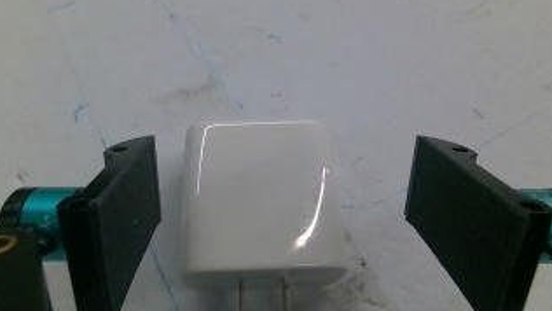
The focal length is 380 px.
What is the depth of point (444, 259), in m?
0.09
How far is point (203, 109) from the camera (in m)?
0.16
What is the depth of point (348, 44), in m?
0.18
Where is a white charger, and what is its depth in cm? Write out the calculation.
Location: (261, 219)
Edges: (184, 230), (339, 227)
Span in the image = sqrt((339 - 184)**2 + (230 - 227)**2) = 155 px
Real span ~ 4.6 cm
Depth = focal length * real span / span in the image = 380 * 4.6 / 155 = 11.3 cm
